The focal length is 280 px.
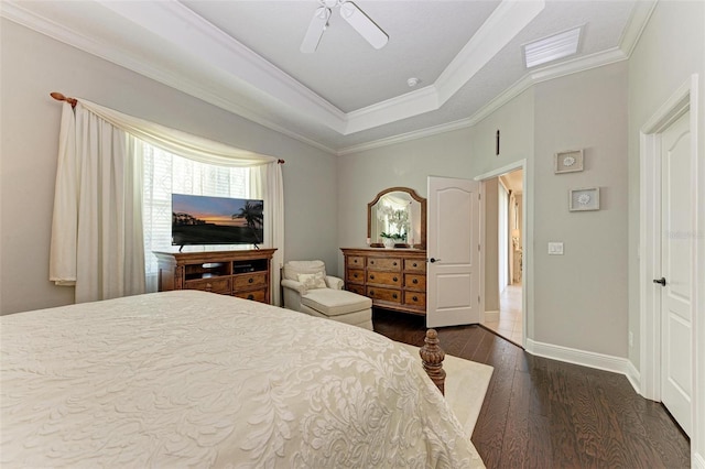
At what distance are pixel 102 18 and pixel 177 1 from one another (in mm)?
548

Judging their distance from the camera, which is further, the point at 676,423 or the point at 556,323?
the point at 556,323

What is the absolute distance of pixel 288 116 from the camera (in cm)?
367

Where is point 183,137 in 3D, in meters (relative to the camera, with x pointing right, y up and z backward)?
(-1.71, 0.99, -2.86)

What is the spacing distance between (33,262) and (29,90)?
128 cm

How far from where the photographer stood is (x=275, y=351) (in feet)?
3.18

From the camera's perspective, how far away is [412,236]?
4.36 metres

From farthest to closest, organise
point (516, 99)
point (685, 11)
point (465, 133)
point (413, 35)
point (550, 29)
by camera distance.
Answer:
point (465, 133) > point (516, 99) > point (413, 35) > point (550, 29) > point (685, 11)

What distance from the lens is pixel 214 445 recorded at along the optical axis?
574mm

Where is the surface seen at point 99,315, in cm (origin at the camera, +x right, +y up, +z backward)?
(-124, -40, -138)

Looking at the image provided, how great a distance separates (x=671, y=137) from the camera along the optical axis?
1926 millimetres

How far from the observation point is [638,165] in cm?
226

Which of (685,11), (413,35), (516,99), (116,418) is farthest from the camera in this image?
(516,99)

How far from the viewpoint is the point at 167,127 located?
2.84m

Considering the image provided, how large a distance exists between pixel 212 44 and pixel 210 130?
914mm

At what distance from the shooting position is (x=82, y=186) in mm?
2270

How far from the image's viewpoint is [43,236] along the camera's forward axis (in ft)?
7.14

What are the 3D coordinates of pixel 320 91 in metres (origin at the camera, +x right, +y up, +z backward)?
(-0.42, 1.83, -3.62)

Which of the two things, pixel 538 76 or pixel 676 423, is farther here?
pixel 538 76

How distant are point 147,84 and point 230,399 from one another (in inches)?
126

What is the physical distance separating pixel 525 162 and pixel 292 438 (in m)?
3.28

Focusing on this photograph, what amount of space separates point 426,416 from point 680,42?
8.17ft

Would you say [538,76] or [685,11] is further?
[538,76]
